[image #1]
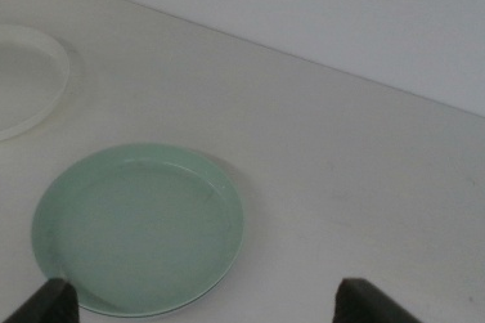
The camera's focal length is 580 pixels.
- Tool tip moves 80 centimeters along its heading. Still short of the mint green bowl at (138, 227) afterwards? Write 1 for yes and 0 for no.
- 0
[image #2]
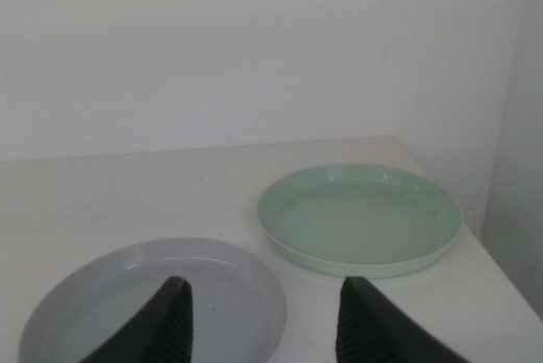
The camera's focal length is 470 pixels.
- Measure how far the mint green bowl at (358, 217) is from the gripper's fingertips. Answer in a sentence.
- I estimate 36.3 centimeters.
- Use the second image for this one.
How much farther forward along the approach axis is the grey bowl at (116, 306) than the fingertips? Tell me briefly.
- 21.0 centimeters along the approach axis.
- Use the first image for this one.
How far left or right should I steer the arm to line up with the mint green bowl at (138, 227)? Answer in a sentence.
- It's 4.0 centimeters left.
